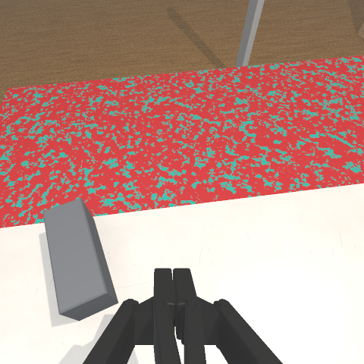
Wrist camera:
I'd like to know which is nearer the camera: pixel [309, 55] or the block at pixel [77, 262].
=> block at pixel [77, 262]
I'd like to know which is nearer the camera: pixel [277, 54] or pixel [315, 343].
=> pixel [315, 343]
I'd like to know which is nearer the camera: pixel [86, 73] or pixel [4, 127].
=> pixel [4, 127]
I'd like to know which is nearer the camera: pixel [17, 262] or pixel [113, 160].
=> pixel [17, 262]
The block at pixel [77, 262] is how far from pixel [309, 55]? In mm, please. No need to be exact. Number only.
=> 2135
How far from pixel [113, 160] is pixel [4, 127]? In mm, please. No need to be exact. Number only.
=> 211
